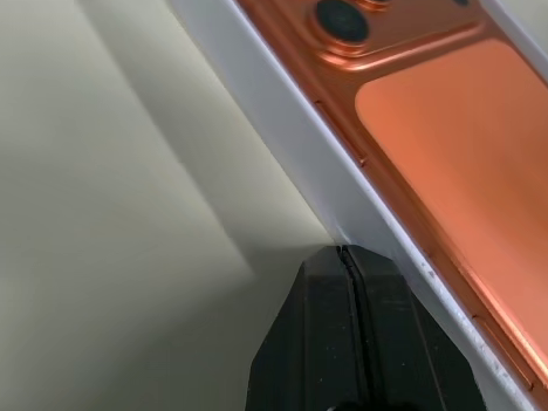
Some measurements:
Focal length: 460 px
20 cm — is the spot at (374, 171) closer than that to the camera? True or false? True
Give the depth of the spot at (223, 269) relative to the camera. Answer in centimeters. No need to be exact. 9 cm
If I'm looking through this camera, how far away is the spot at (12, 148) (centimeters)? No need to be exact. 9 cm
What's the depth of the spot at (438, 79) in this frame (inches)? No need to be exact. 4 in
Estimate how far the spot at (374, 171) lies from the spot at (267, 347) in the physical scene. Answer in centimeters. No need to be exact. 5 cm
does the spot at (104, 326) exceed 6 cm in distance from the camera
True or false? True
